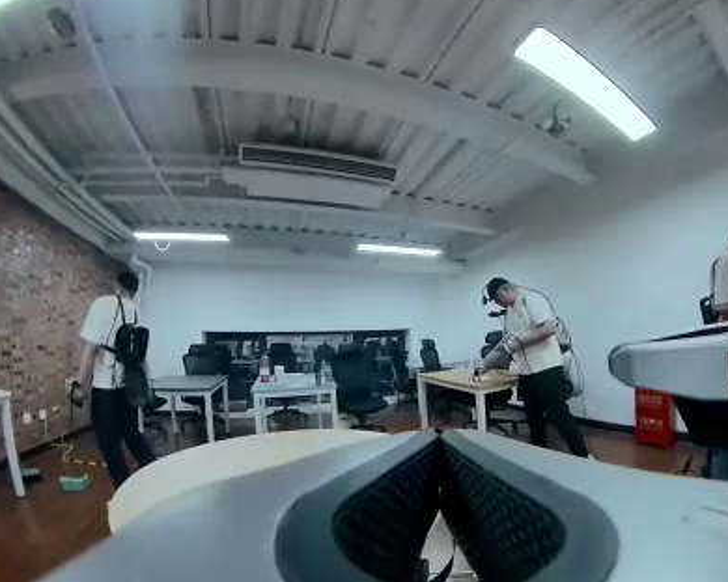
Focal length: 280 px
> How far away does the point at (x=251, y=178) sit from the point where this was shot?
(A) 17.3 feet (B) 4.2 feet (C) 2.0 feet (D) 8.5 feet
D
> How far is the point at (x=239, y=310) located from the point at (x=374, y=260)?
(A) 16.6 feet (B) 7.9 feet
B
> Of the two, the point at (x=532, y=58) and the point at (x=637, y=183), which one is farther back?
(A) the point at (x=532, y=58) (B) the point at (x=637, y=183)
B
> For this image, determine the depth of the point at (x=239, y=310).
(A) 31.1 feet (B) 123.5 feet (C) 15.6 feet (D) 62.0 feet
C
